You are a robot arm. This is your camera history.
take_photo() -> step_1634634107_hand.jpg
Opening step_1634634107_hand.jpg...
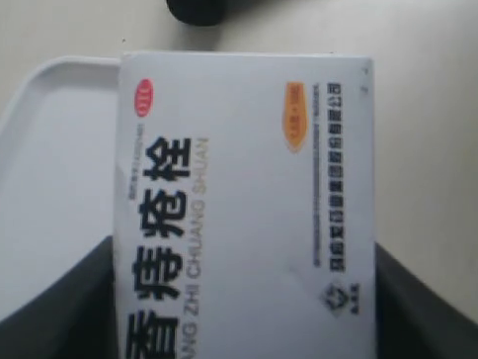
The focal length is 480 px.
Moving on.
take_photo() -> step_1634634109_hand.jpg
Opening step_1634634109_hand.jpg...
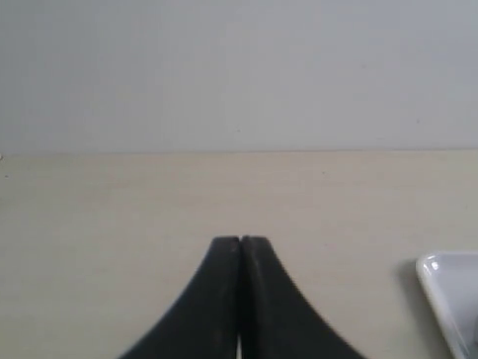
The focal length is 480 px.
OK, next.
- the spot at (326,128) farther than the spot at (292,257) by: 0.219 metres.
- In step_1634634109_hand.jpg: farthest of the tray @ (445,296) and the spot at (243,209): The spot at (243,209).
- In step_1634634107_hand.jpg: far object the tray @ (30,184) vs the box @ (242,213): The tray.
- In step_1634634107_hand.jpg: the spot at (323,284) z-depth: 0.091 metres.
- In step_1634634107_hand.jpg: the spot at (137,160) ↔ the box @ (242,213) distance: 0.023 metres.
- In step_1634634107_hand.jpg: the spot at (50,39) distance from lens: 0.356 metres.
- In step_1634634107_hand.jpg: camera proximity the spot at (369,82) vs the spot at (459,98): The spot at (369,82).
